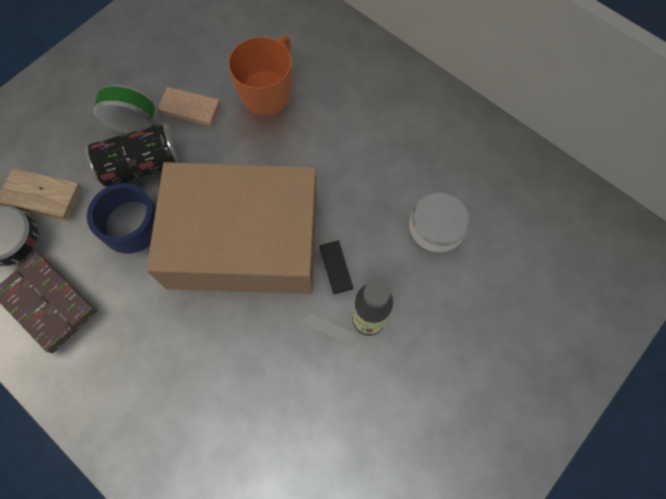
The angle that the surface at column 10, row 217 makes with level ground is 0°.
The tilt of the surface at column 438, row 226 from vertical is 90°.
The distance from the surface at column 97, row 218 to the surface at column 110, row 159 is 3.5in.
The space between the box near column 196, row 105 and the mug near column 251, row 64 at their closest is 1.3in.
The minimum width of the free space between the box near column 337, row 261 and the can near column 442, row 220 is 4.2in.
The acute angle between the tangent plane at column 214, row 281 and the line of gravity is 0°.
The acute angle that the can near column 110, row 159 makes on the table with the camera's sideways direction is 19°.
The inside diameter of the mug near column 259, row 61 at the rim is 3.6in.
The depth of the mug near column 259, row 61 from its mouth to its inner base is 2.8in.
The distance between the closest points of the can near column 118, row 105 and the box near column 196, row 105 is 0.4in.
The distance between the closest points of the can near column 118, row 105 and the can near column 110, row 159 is 0.5in.
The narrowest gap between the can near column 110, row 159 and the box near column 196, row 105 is 1.6in.
